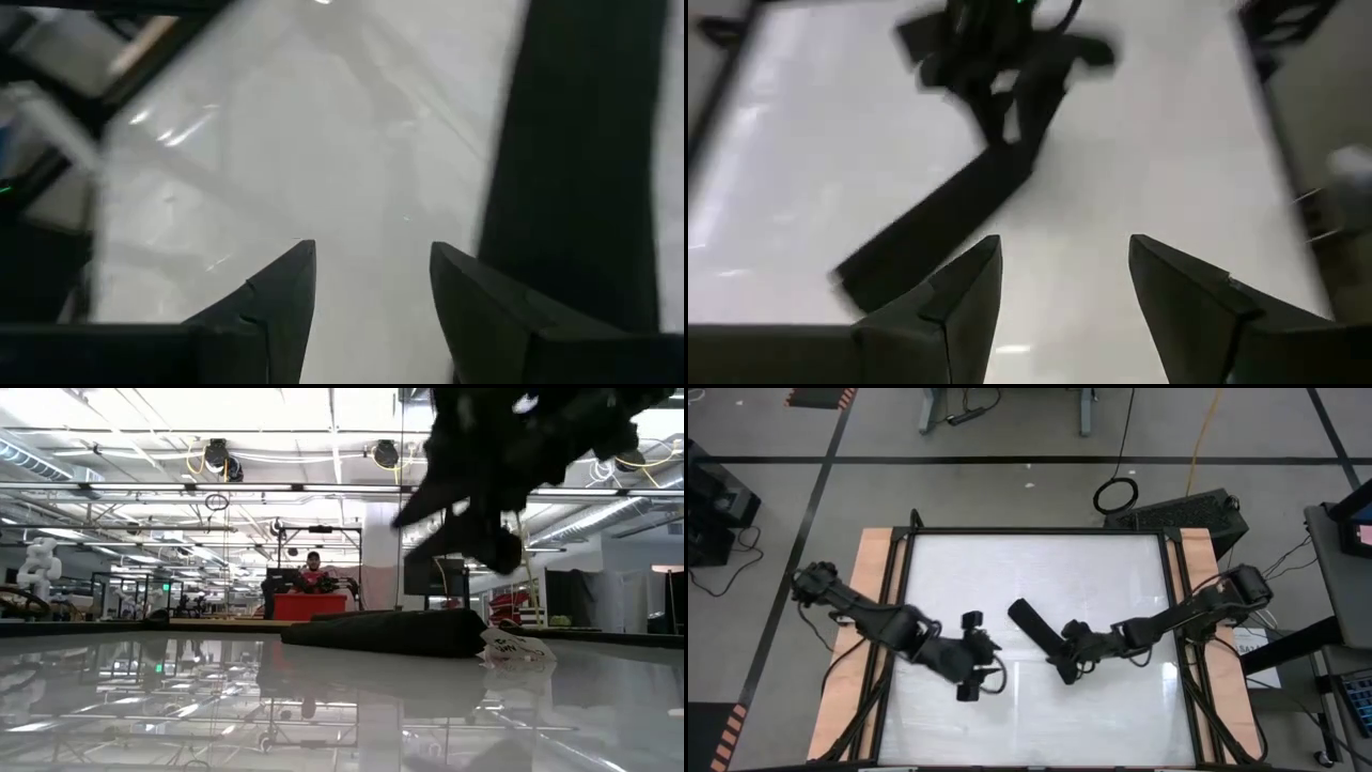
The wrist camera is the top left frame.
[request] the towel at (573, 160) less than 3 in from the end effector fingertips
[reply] No.
